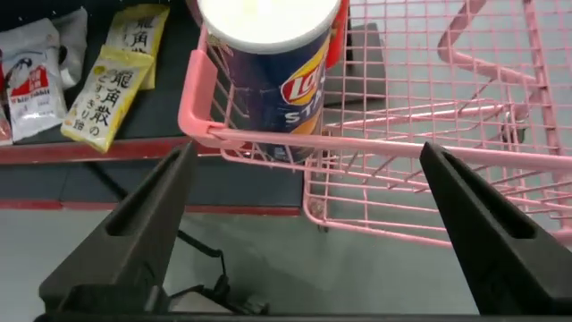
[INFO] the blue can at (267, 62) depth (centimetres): 14.0
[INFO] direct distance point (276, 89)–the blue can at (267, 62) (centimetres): 2.7
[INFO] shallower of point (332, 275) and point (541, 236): point (541, 236)
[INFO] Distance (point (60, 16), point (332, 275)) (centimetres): 90.4
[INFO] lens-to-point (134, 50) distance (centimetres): 54.7
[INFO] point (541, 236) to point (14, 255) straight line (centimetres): 154.4
